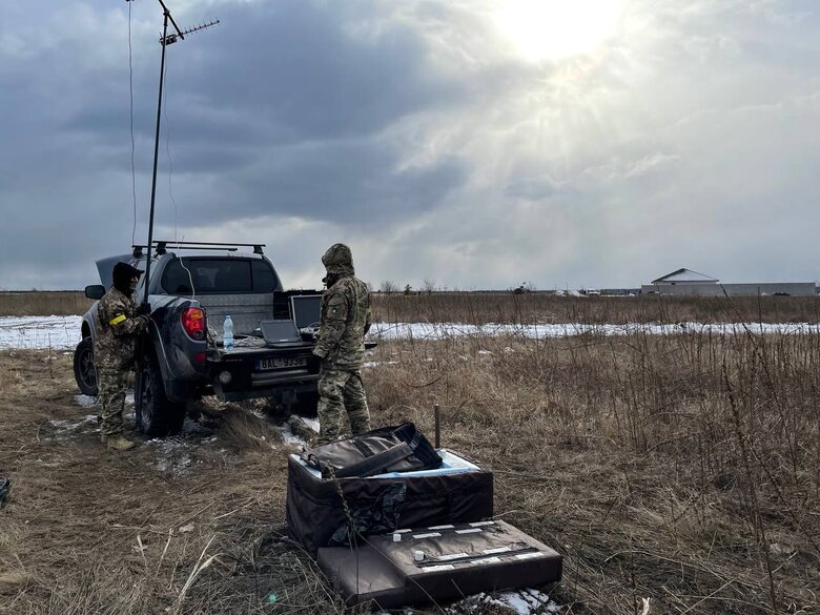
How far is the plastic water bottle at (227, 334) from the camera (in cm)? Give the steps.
Opposite edges: (226, 315), (229, 349)
Actual span ~ 34.5 cm
Span in the image = sqrt((229 - 226)**2 + (349 - 315)**2) = 34 px
Focal length ~ 580 px
Distance from the camera = focal length * actual span / span in the image = 580 * 34.5 / 34 = 588.5 cm
